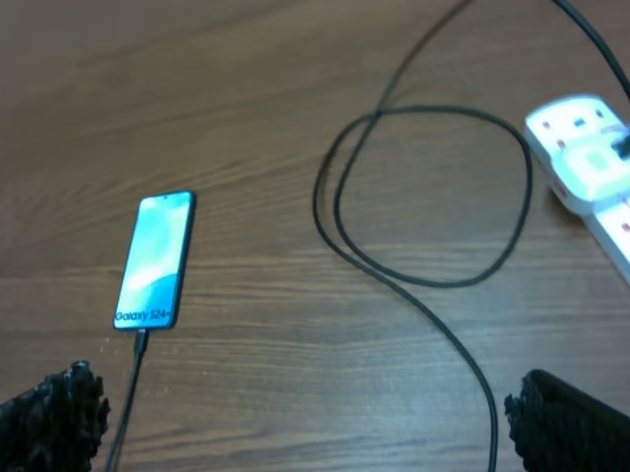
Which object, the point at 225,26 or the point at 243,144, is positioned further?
the point at 225,26

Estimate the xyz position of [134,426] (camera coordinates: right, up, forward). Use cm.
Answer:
(-17.2, -18.2, 40.3)

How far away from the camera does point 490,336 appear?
33.6 cm

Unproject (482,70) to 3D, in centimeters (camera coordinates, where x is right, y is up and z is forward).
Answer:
(17.3, 17.2, 43.8)

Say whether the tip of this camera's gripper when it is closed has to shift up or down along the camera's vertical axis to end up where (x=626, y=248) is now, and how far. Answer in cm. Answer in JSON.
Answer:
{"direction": "up", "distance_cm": 2.6}

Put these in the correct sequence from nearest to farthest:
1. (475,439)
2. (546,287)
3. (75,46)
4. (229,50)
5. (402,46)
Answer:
1. (475,439)
2. (546,287)
3. (402,46)
4. (229,50)
5. (75,46)

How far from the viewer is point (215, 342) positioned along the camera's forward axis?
0.410 meters

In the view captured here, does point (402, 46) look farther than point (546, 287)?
Yes

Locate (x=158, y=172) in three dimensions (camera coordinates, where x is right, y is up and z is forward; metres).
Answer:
(-0.197, 0.080, 0.533)

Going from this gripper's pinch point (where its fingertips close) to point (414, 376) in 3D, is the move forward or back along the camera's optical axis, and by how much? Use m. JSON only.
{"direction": "forward", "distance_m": 0.247}

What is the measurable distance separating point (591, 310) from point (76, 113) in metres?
0.701

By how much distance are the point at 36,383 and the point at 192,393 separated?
200 mm

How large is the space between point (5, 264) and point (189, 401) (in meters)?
0.351

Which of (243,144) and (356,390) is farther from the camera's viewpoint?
(243,144)

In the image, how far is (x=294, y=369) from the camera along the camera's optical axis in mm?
376

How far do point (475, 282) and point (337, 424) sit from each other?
0.163m

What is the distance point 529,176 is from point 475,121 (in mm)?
79

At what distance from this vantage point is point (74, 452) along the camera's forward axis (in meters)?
0.083

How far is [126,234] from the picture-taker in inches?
19.93

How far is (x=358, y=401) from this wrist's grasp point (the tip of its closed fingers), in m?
0.275

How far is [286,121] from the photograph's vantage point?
1.630ft

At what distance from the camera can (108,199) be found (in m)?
0.542

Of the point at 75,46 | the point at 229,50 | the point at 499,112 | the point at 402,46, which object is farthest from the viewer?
the point at 75,46

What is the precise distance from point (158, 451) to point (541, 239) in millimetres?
385

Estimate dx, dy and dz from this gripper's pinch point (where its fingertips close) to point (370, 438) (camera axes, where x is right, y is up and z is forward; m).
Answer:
(0.044, -0.125, 0.240)

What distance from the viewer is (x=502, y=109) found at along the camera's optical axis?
0.412 m

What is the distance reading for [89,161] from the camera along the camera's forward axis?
585 mm
